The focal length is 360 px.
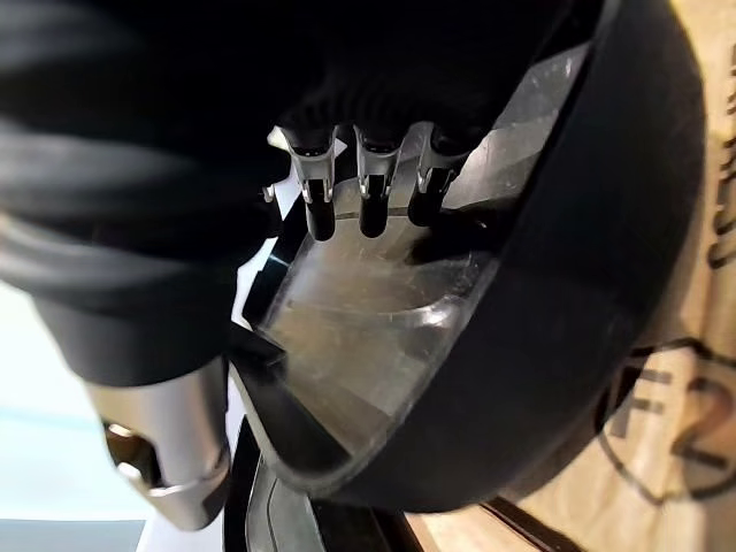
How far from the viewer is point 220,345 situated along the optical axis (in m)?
0.071

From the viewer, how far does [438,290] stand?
0.152 meters

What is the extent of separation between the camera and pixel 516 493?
111 mm

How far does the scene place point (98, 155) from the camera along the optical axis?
0.045 meters

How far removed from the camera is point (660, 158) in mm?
72

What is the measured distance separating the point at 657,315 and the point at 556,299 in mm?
46

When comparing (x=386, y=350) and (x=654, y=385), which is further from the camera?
(x=386, y=350)

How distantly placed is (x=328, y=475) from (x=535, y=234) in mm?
61

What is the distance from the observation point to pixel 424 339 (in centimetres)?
14.3

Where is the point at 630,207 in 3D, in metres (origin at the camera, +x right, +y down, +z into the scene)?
(0.055, -0.017, 0.071)

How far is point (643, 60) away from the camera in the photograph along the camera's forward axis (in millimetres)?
64

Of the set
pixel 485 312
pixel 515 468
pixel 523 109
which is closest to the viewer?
pixel 485 312

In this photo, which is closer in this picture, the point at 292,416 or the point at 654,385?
the point at 654,385

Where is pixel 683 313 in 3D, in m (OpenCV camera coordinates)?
(0.081, 0.005, 0.088)

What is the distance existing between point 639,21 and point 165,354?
0.330 ft

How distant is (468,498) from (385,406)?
0.057m

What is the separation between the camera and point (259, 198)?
0.063m

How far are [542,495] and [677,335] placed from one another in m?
0.057

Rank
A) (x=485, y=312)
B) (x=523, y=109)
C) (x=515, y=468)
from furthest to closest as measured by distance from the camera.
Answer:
(x=523, y=109), (x=515, y=468), (x=485, y=312)

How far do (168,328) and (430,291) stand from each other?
4.49 inches

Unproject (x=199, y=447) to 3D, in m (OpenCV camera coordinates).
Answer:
(-0.033, 0.033, 0.079)

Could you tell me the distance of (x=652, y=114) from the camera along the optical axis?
6.8 cm
